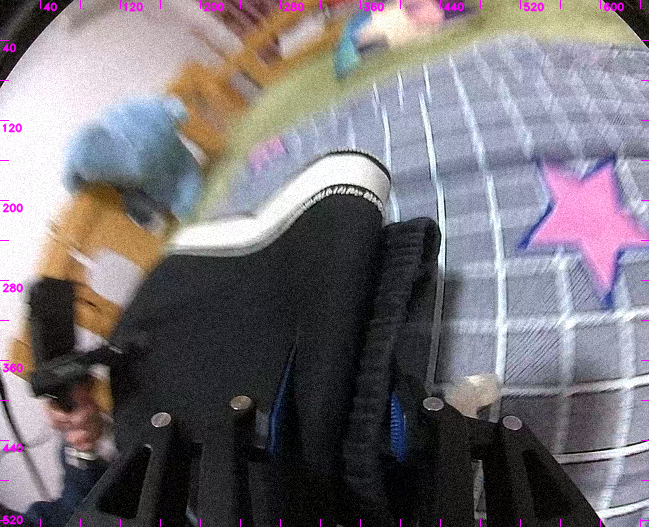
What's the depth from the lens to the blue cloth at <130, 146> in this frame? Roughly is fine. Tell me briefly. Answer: It's about 54 cm away.
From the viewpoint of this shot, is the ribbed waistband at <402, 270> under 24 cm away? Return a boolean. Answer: True
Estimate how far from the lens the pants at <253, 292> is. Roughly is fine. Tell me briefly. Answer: The pants at <253, 292> sit about 18 cm away.
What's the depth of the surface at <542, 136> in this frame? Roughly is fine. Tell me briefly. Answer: Around 15 cm.
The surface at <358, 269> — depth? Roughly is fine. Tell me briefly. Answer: Somewhere near 12 cm.
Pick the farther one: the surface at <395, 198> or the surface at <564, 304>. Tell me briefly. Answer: My answer is the surface at <395, 198>.
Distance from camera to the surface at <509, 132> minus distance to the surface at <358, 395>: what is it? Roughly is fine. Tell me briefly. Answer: It's 7 cm deeper.
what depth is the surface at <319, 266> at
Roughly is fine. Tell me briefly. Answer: Its depth is about 14 cm.
